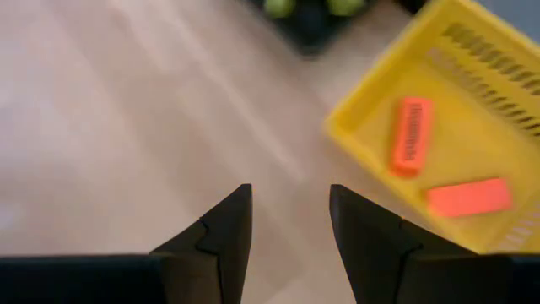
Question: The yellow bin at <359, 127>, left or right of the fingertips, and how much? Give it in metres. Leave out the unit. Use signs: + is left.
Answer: -0.059

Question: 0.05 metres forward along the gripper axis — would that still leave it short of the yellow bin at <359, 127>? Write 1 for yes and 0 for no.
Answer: 1

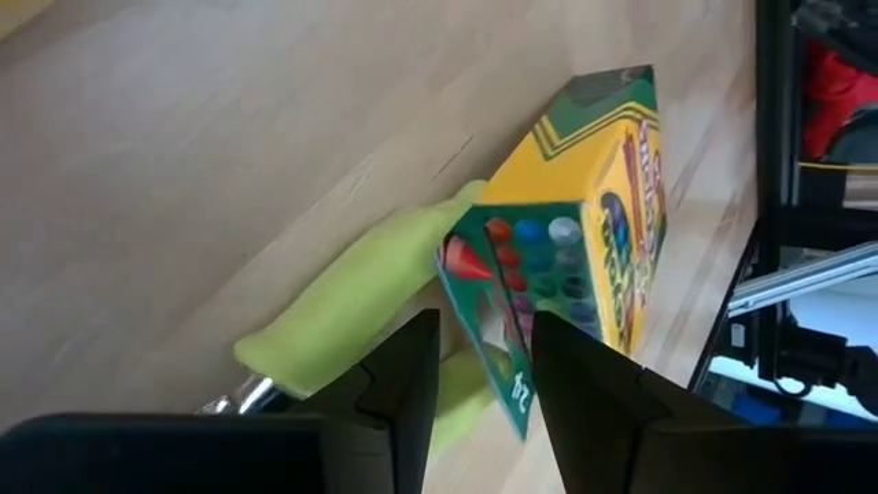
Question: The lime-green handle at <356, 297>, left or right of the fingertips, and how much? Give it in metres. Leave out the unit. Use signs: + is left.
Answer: +0.029

